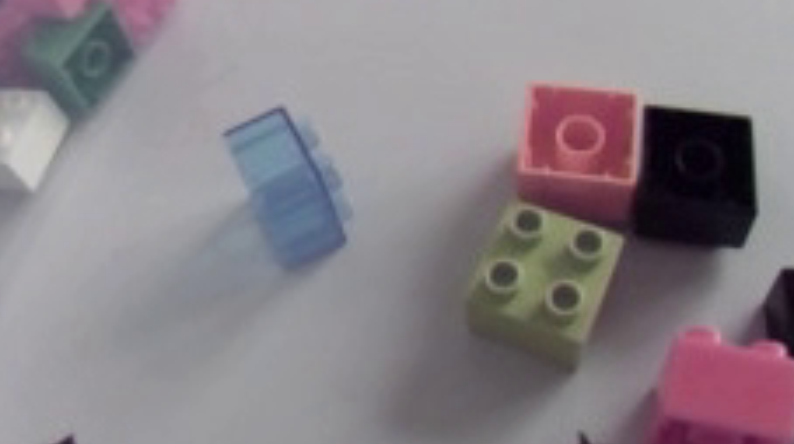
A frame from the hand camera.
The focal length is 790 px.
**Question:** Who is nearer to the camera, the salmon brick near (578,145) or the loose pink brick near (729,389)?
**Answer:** the loose pink brick

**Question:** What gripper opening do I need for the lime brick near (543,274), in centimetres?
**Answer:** 3.1 centimetres

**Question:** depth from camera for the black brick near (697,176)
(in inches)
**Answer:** 7.5 inches

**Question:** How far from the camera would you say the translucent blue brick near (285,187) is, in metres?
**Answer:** 0.208 metres

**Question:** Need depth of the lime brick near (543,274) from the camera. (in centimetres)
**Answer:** 19.0 centimetres

